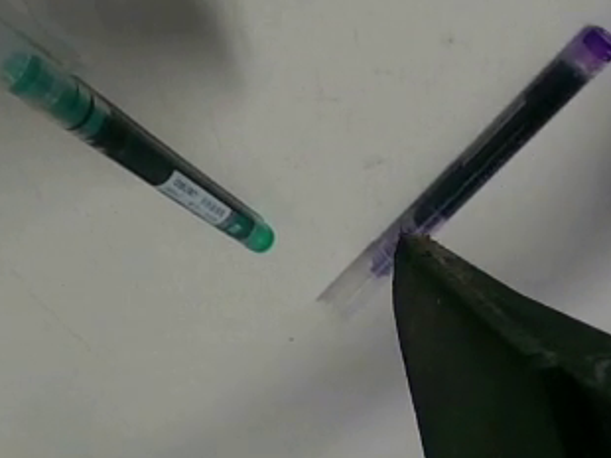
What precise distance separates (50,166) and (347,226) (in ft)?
0.373

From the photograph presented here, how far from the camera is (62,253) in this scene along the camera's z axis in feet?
0.690

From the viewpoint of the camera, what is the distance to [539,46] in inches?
8.64

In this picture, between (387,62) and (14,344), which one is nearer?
(387,62)

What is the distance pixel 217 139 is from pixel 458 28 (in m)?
0.067

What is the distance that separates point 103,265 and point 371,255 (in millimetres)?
105

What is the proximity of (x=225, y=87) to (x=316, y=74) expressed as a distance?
0.078 ft

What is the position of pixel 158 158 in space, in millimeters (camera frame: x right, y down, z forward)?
(-35, -17, 183)

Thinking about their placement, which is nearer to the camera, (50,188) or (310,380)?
(50,188)

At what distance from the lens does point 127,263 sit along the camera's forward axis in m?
0.228

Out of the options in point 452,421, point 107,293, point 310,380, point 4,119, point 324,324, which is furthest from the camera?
point 310,380

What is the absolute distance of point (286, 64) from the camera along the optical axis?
0.182 meters

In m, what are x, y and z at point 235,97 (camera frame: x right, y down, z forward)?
(-0.017, -0.032, 0.185)

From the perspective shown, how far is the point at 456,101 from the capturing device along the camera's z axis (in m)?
0.226

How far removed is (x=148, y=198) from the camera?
0.205 m

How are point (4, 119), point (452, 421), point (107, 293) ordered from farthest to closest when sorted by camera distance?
1. point (107, 293)
2. point (4, 119)
3. point (452, 421)

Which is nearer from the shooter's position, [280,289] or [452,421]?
[452,421]

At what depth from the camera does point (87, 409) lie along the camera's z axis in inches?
12.10

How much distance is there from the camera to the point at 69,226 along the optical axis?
20.1 centimetres

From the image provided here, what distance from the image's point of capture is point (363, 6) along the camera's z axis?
0.176 m

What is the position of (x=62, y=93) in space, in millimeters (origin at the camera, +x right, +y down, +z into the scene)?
(-49, -27, 150)

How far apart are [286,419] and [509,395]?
33.2cm

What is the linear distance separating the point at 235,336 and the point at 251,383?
5.9 centimetres
